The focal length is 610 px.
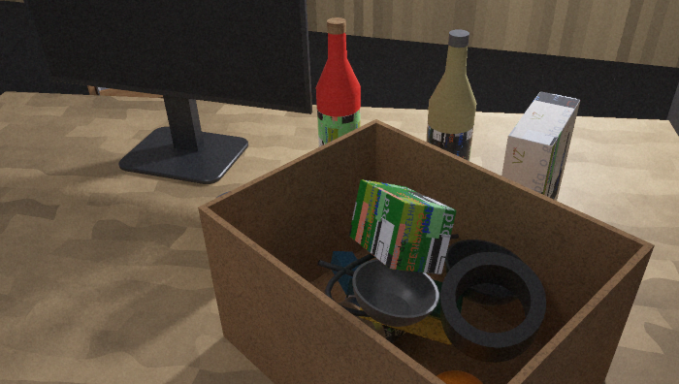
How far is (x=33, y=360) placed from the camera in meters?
0.804

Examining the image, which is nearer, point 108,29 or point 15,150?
point 108,29

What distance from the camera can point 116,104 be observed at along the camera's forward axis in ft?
4.683

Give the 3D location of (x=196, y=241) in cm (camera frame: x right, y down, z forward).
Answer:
(-23.6, 8.3, 100.1)

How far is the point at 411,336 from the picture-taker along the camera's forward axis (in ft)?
2.686

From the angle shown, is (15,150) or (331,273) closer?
(331,273)

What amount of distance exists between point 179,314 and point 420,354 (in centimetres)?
34.5

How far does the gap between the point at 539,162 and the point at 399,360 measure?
43.9cm

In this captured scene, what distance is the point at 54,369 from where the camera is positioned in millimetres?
790

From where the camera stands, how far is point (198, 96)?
44.55 inches

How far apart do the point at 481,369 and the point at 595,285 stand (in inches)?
7.07

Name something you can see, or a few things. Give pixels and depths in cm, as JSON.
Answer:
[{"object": "monitor", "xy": [177, 52], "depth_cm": 109.1}, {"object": "box", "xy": [402, 227], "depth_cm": 61.7}, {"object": "bowl", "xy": [394, 294], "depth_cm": 67.8}]

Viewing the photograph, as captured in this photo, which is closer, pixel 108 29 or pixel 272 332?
pixel 272 332

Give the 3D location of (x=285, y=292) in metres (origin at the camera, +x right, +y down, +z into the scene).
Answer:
(-0.056, 0.104, 0.628)

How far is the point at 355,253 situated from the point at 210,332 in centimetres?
25.8

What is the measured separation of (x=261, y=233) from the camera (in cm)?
78.9

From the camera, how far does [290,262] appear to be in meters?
0.856

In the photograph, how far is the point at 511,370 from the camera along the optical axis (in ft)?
2.521
